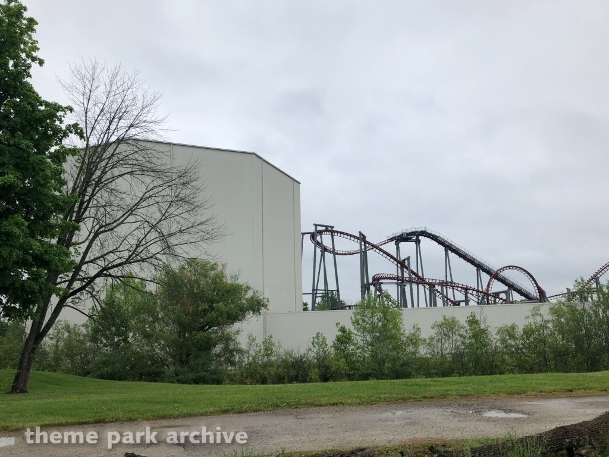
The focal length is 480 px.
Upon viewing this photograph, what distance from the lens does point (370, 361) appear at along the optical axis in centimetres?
2445

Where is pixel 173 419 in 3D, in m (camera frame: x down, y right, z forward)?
(4.23, -2.89, 10.60)

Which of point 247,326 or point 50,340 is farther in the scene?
point 247,326

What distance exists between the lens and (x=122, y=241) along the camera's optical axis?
60.1 ft

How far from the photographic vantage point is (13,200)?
13.3m

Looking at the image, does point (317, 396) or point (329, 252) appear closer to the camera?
point (317, 396)

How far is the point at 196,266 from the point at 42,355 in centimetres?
1525

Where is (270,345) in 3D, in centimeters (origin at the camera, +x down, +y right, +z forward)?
(714, -209, 2922)

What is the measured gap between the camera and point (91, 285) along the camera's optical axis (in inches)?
820

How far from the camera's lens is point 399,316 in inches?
1060

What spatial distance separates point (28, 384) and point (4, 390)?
1544 millimetres

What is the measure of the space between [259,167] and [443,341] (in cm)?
2402

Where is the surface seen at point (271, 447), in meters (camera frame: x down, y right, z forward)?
(3.46, -0.52, 7.55)

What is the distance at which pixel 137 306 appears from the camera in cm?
2530

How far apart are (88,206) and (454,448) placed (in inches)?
638

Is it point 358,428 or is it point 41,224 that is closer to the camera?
point 358,428

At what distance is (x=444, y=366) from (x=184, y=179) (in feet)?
51.3

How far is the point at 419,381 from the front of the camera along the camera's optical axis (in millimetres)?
16672

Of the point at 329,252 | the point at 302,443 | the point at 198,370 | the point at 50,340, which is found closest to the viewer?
the point at 302,443

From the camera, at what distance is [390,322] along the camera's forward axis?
85.6 feet

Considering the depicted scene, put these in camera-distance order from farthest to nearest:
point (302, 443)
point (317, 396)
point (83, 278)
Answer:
point (83, 278) → point (317, 396) → point (302, 443)

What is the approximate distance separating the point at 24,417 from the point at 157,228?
9009 mm

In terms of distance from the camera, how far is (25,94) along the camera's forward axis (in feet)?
47.7
